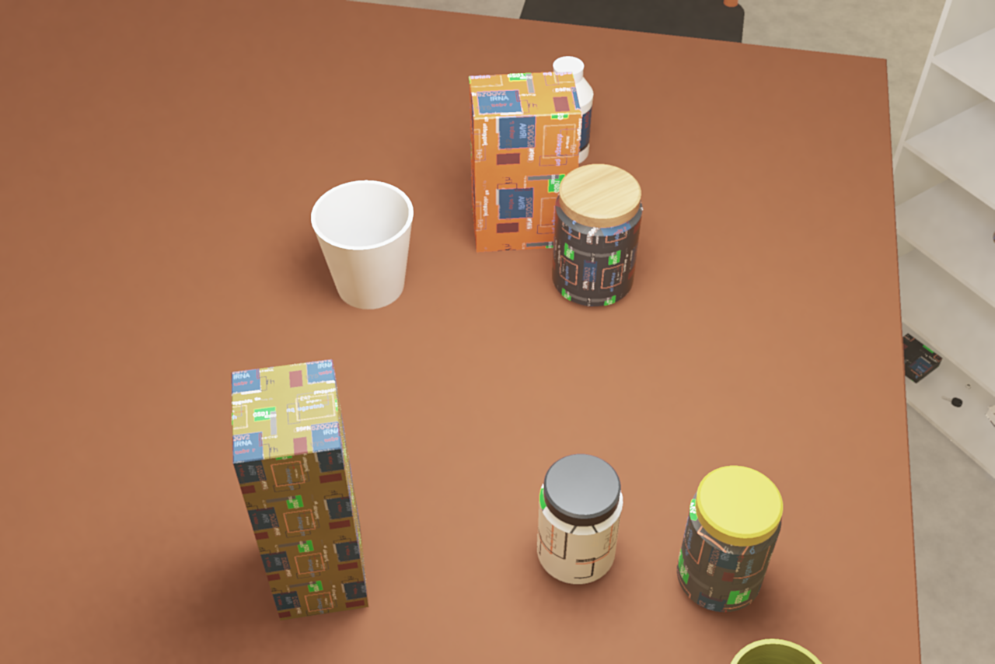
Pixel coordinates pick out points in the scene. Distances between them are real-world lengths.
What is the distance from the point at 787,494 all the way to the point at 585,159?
448 millimetres

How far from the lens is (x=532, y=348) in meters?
1.033

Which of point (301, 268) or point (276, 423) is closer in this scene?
point (276, 423)

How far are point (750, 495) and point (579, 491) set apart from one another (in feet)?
0.395

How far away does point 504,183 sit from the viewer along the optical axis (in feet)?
3.454

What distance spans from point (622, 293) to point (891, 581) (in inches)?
13.75

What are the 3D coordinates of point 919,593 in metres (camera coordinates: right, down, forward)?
(0.714, 0.442, 1.916)

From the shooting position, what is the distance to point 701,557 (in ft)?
2.665

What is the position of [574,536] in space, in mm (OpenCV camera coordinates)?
(56, 147, 816)

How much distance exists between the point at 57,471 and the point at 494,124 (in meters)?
0.474

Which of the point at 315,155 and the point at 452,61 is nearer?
the point at 315,155

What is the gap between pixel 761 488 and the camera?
802 mm

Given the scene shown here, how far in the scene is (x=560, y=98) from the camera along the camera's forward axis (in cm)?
101.4

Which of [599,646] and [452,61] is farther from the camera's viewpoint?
[452,61]

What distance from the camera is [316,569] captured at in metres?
0.808

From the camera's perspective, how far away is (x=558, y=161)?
3.406 ft

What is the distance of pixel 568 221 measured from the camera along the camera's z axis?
100.2cm
